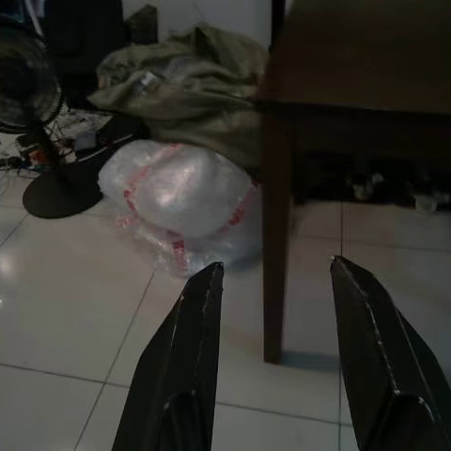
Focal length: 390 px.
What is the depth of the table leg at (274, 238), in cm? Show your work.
Physical span ≈ 4.1 cm
Endpoints: (263, 238), (288, 238)
Span in the image = 288 - 263 = 25 px
Depth = focal length * physical span / span in the image = 390 * 4.1 / 25 = 64.0 cm
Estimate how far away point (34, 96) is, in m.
1.192
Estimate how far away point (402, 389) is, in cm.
6.7
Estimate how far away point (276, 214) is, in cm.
59.6
